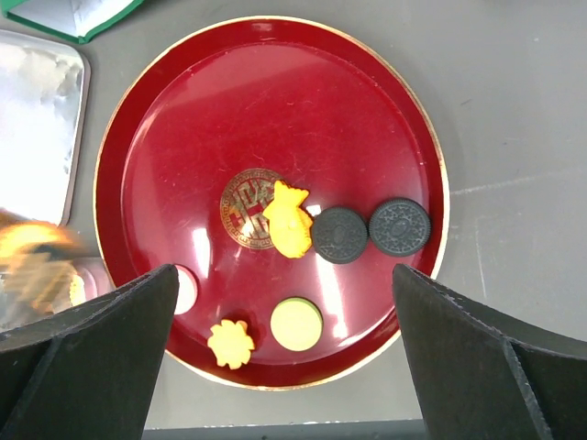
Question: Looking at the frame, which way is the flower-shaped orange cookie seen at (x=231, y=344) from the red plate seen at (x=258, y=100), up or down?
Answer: down

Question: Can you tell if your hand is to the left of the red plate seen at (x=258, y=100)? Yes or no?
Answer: no

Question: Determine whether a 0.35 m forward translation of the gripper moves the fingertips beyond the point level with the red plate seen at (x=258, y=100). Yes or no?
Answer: yes

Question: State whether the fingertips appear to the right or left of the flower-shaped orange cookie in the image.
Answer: right

